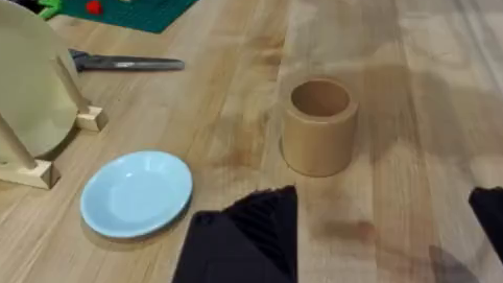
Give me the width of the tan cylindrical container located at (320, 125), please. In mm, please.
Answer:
54mm wide.
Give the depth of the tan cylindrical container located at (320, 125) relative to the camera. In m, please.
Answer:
I'd say 0.265m.
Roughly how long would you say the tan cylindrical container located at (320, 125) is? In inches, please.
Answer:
Best guess, 3.1in.
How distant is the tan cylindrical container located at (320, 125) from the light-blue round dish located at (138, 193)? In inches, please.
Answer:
It comes to 5.7in.
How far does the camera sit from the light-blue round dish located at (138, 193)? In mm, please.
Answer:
Depth: 285mm.
